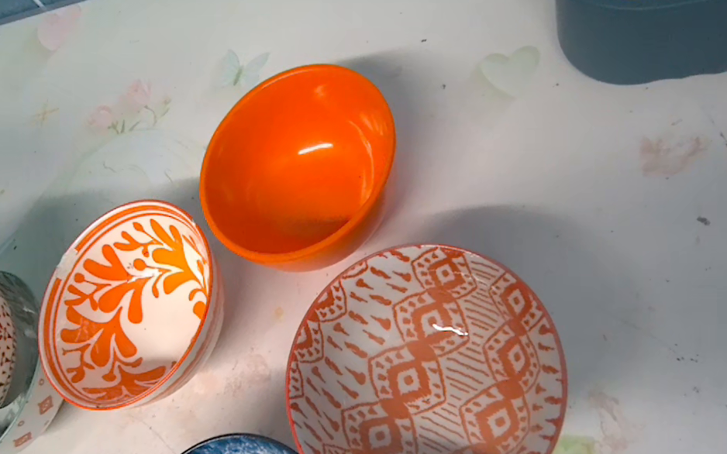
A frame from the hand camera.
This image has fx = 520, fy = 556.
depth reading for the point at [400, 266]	9.9 inches.
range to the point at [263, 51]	16.3 inches.
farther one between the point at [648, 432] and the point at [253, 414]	The point at [253, 414].
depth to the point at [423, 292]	10.3 inches.
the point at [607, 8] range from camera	10.6 inches.
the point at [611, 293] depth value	10.6 inches.
